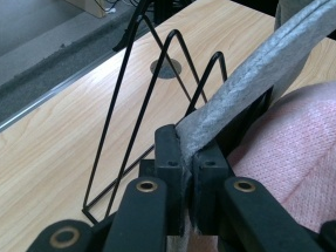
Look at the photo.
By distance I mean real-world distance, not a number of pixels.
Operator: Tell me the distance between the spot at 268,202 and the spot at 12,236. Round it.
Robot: 11 in
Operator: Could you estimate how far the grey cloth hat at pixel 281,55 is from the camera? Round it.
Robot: 3 in
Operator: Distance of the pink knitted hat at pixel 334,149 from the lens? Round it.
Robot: 4 in
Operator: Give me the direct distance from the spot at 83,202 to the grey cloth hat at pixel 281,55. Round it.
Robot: 9 in
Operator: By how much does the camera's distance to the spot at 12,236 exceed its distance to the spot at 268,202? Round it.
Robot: 7 in
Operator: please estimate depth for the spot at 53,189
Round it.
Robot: 11 in
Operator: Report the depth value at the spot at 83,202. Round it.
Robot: 10 in
